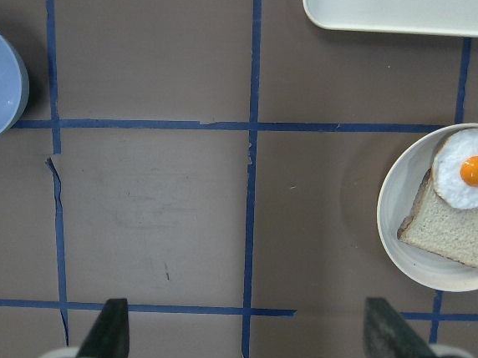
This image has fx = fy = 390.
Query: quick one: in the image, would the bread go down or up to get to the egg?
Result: up
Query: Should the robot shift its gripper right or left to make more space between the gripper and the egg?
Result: left
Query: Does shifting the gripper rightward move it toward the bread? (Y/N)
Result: Y
